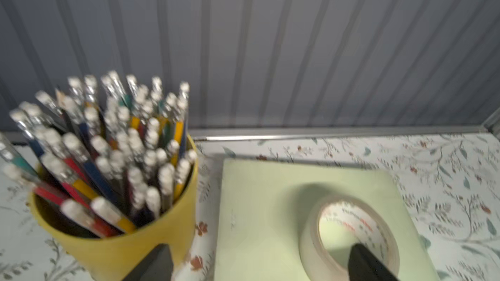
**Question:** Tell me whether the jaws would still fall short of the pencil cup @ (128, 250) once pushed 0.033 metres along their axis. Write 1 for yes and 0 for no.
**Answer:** 1

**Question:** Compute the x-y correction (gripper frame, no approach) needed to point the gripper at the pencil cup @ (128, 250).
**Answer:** left 0.089 metres; down 0.061 metres

